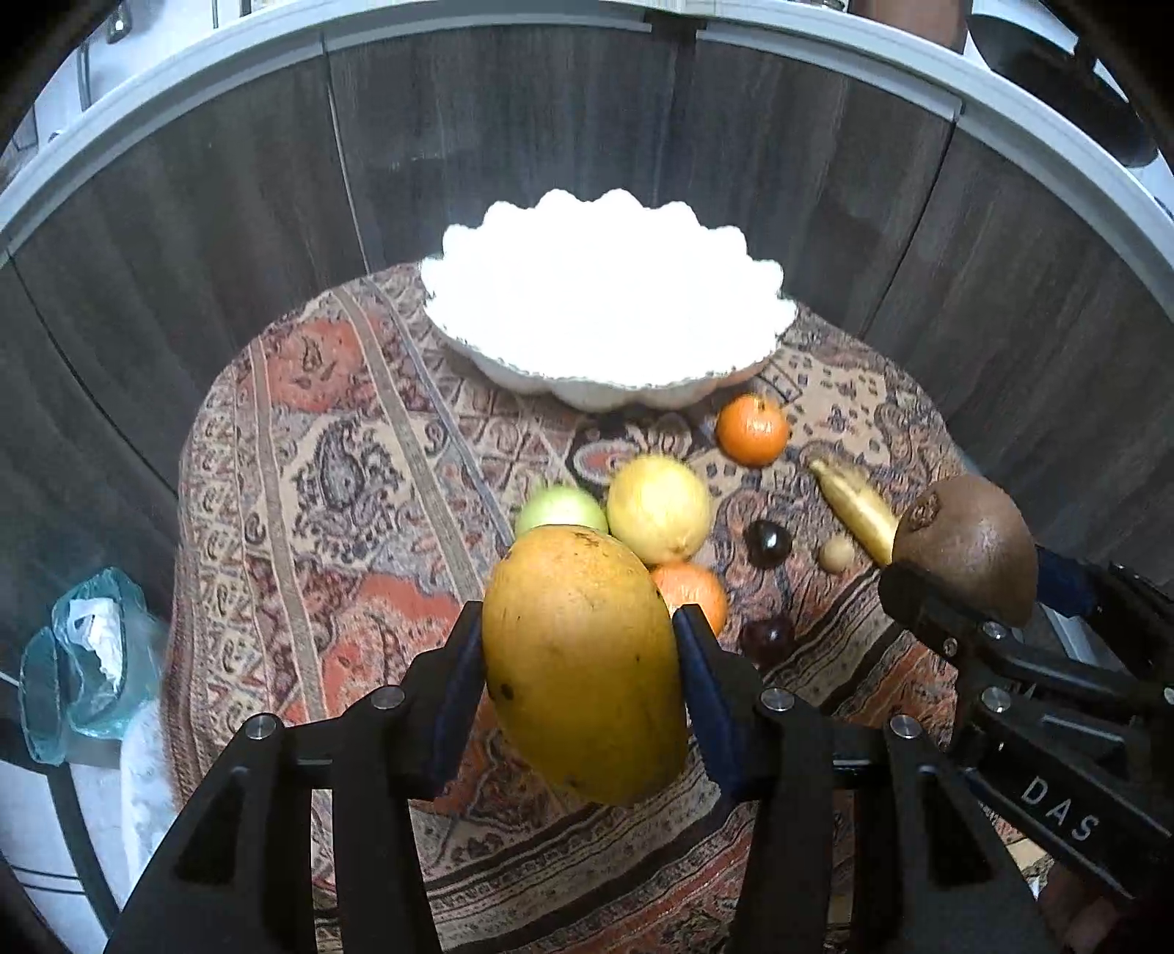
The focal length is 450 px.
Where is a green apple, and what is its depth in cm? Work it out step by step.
Location: (562, 505)
Opposite edges: (518, 513), (602, 508)
Size in the image = √((602 - 518)² + (513 - 508)²) = 84 px
Physical size ≈ 4.2 cm
Distance from the camera = focal length · physical size / size in the image = 450 · 4.2 / 84 = 22.5 cm
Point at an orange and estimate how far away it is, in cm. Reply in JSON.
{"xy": [694, 591], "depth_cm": 20.4}
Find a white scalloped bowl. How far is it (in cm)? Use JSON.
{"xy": [610, 388], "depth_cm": 23.9}
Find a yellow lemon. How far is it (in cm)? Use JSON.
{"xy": [659, 507], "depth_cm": 21.5}
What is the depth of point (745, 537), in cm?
25.9
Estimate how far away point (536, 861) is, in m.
0.159
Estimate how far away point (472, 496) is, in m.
0.266
